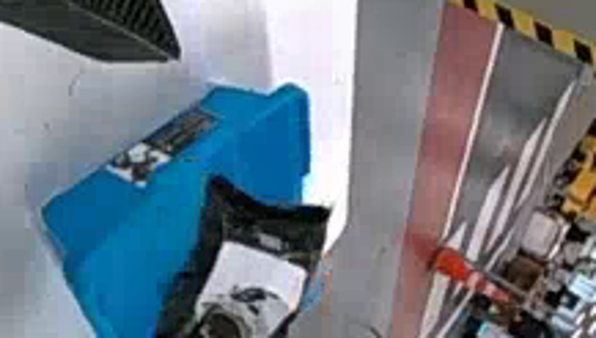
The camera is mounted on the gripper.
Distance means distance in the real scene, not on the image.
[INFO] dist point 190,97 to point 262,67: 0.09m
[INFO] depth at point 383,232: 3.68m
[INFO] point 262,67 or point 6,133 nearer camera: point 6,133
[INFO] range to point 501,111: 4.51m
